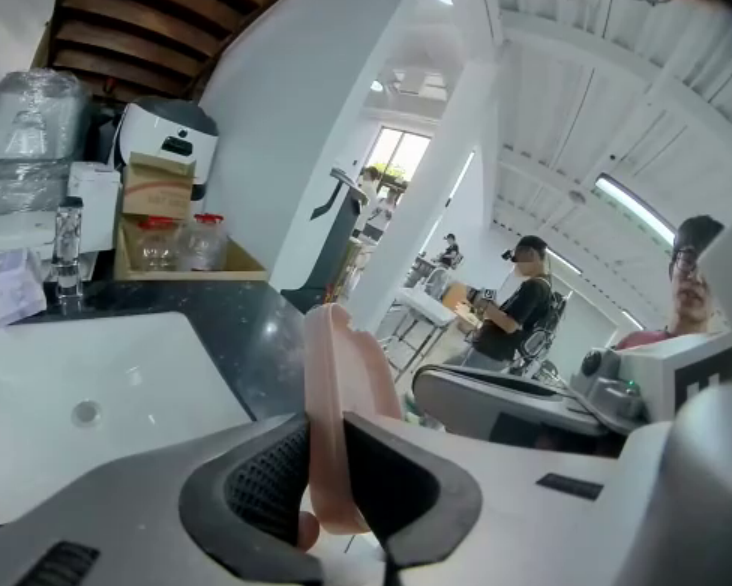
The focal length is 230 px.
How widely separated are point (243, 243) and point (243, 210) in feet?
0.586

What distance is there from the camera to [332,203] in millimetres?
1387

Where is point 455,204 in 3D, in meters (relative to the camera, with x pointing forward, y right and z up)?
(5.780, 2.387, 2.314)

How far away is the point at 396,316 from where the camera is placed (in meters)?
2.616

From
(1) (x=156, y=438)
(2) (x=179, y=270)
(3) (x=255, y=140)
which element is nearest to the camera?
(1) (x=156, y=438)

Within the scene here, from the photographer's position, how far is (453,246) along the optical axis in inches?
227.19

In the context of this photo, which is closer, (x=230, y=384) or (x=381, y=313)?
(x=230, y=384)

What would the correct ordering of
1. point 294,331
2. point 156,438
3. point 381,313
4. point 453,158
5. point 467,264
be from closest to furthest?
point 156,438 < point 294,331 < point 453,158 < point 381,313 < point 467,264

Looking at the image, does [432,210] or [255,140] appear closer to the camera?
[255,140]

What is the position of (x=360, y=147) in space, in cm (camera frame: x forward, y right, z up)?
(739.9, -2.9, 518.0)

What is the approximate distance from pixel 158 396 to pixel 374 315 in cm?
156.7

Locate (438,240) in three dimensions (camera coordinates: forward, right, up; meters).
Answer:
(5.938, 1.926, 1.375)

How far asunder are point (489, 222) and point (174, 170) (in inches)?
243.50

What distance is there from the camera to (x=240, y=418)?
0.253m

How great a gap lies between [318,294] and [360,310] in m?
0.354

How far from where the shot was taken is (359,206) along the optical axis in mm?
1613

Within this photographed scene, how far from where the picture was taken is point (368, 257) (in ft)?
6.988

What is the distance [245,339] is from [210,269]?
2.821 feet

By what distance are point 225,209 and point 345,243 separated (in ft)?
2.894

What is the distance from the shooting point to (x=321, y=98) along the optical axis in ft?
2.659

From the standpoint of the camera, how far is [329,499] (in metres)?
0.079

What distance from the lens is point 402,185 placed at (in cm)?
689.5

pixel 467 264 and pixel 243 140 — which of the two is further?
pixel 467 264
